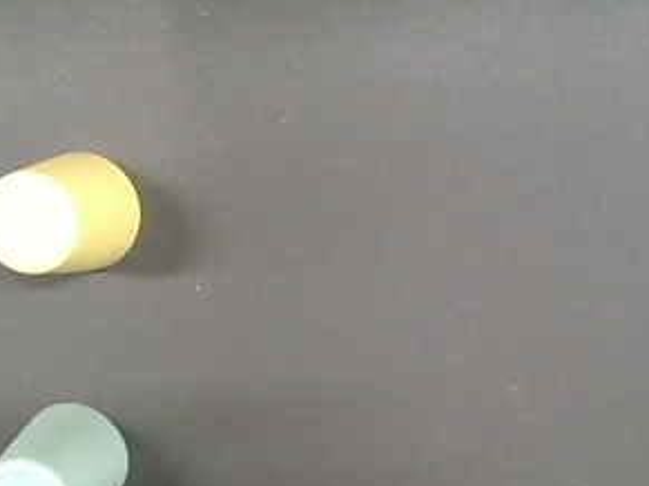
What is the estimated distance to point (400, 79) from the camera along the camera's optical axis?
0.543 m

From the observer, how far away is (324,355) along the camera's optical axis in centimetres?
56.6

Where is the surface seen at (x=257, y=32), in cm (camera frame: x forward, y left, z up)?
(54.6, 4.1, 12.9)

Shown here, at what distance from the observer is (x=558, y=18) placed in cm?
53.3

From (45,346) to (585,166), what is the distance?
0.371 metres

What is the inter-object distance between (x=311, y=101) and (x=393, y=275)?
4.77 inches

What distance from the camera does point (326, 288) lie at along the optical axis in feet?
1.842

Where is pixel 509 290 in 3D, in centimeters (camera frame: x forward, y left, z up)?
(55.3, -11.9, -3.1)

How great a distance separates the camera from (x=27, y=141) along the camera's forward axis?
56.4cm

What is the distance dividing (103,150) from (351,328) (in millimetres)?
195

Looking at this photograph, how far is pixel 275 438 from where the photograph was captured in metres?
0.575

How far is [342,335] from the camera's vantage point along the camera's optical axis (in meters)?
0.564

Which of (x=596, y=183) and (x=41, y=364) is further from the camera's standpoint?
(x=41, y=364)

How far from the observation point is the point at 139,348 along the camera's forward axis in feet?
1.886

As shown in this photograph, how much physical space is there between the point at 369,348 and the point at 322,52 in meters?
0.190

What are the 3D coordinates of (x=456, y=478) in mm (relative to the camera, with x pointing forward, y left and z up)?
(570, -89, -159)

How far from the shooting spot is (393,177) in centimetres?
55.0

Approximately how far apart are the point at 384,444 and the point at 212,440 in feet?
0.382

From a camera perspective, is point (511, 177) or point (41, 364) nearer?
point (511, 177)

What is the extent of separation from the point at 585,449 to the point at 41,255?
1.195 ft
